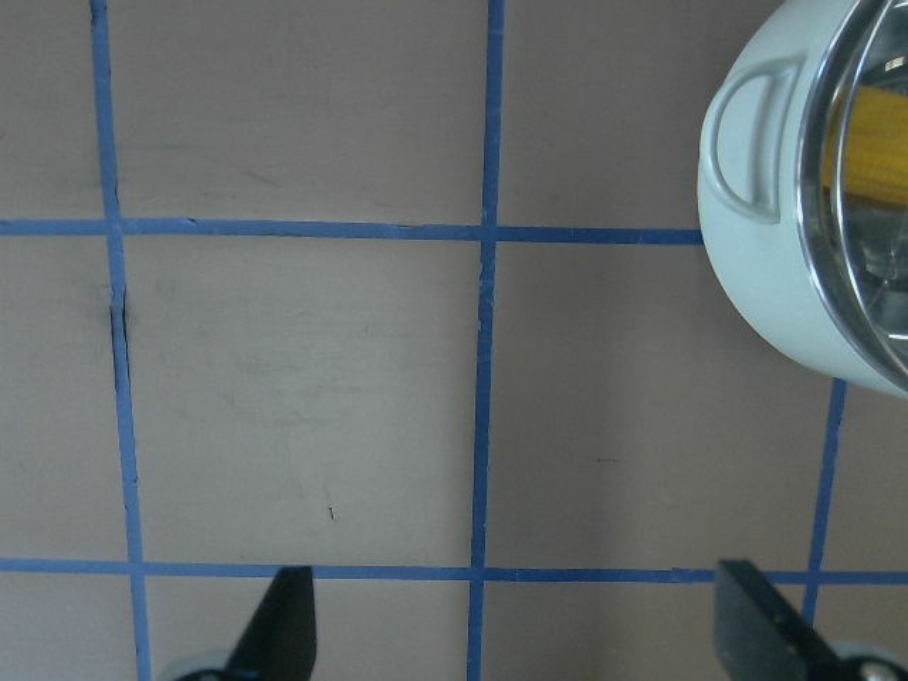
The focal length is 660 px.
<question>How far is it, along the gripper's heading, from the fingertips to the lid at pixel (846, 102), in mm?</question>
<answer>137</answer>
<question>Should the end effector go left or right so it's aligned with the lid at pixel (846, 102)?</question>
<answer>right</answer>
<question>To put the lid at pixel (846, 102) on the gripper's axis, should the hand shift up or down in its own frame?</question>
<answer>up</answer>
